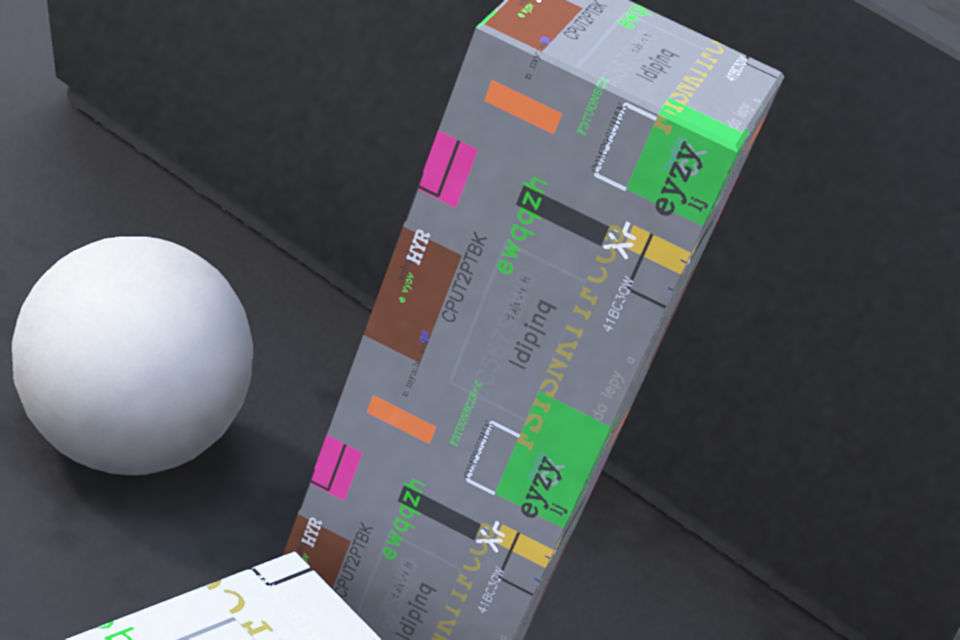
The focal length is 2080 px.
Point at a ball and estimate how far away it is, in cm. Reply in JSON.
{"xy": [132, 355], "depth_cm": 46.7}
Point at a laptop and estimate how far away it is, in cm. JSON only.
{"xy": [774, 316], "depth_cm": 47.9}
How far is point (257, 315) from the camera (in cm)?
57.6
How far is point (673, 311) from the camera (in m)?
0.385
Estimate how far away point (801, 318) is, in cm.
47.3
